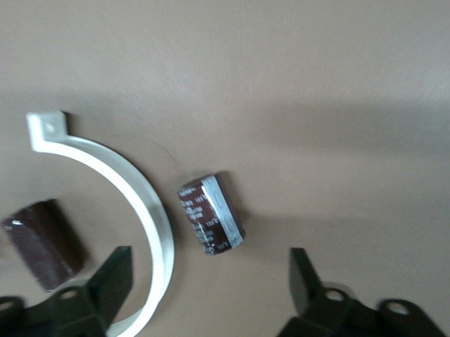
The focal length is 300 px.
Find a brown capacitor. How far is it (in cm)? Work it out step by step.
Position in the image: (205, 200)
Endpoints: (191, 224), (231, 206)
Size in the image = √((231 - 191)² + (224 - 206)²) = 44 px
True size ≈ 2.6 cm
Depth = focal length × true size / size in the image = 300 × 2.6 / 44 = 17.7 cm
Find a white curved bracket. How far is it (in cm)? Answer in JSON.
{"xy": [50, 138], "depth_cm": 20.3}
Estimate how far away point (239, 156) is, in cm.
20.4
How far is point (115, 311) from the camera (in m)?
0.132
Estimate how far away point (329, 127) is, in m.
0.193
